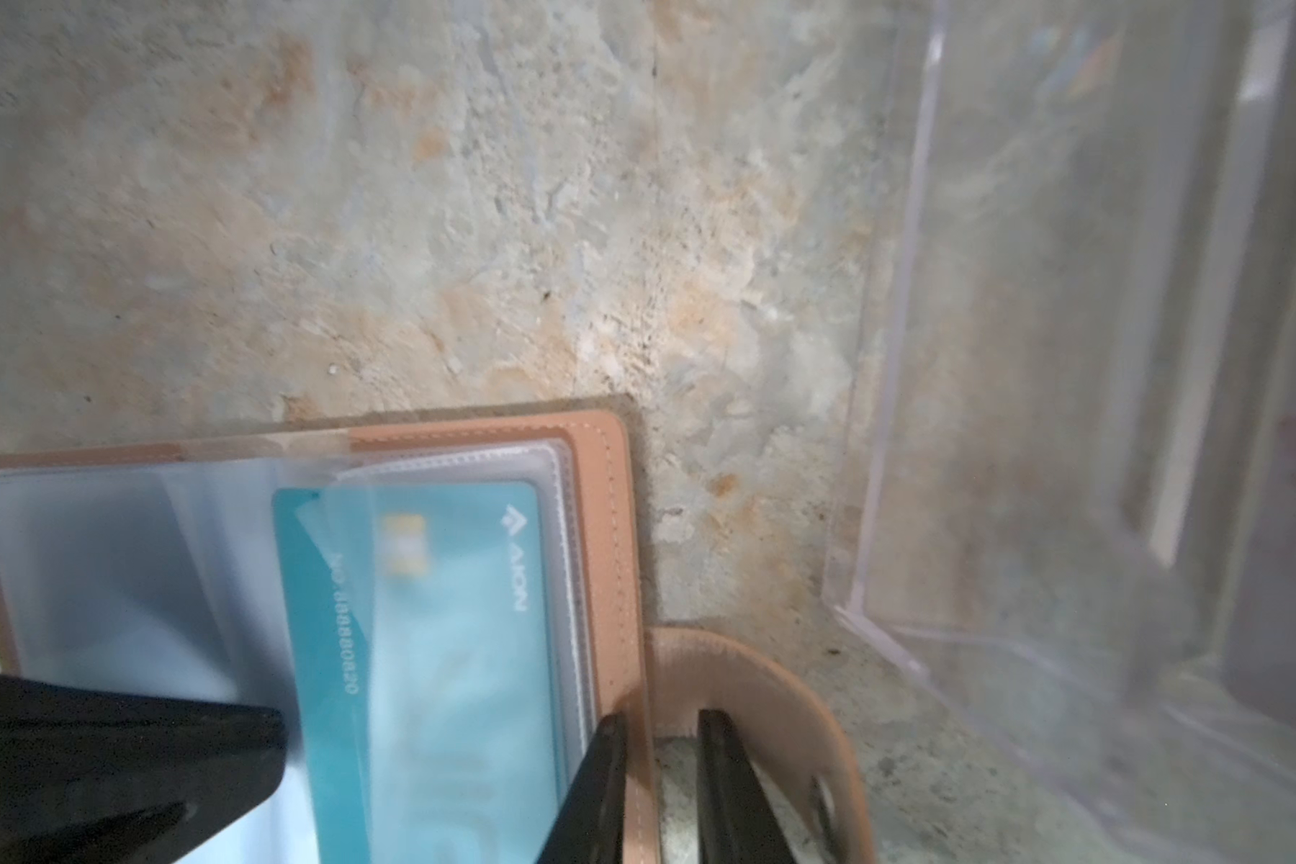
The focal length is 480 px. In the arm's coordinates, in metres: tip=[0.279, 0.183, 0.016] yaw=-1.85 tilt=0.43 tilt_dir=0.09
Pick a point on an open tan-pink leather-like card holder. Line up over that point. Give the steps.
Open tan-pink leather-like card holder: pixel (611, 486)
Spot straight below the gripper: (671, 722)
Error right in the picture ≈ -0.012 m
Error up in the picture ≈ 0.045 m
Picture right, in the arm's axes = (cos(yaw), sin(yaw)) = (cos(-1.85), sin(-1.85)) = (-0.276, -0.961)
Picture up, in the arm's axes = (-sin(yaw), cos(yaw)) = (0.961, -0.276)
Move = error right × picture right + error up × picture up = -0.012 × (-0.276, -0.961) + 0.045 × (0.961, -0.276) = (0.047, -0.001) m
Target = tip + move = (0.279, 0.183) + (0.047, -0.001) = (0.326, 0.182) m
Length of the move = √(0.047² + (-0.001)²) = 0.047 m
Already lined up (within 0.02 m)? 0.047 ≥ 0.02, so no
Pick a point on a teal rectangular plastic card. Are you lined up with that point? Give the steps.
Teal rectangular plastic card: pixel (459, 597)
Spot straight below the gripper: (671, 722)
Error right in the picture ≈ -0.043 m
Error up in the picture ≈ 0.024 m
Picture right, in the arm's axes = (cos(yaw), sin(yaw)) = (cos(-1.85), sin(-1.85)) = (-0.276, -0.961)
Picture up, in the arm's axes = (-sin(yaw), cos(yaw)) = (0.961, -0.276)
Move = error right × picture right + error up × picture up = -0.043 × (-0.276, -0.961) + 0.024 × (0.961, -0.276) = (0.035, 0.035) m
Target = tip + move = (0.279, 0.183) + (0.035, 0.035) = (0.314, 0.218) m
Length of the move = √(0.035² + 0.035²) = 0.049 m
Lined up (within 0.02 m)? 0.049 ≥ 0.02, so no
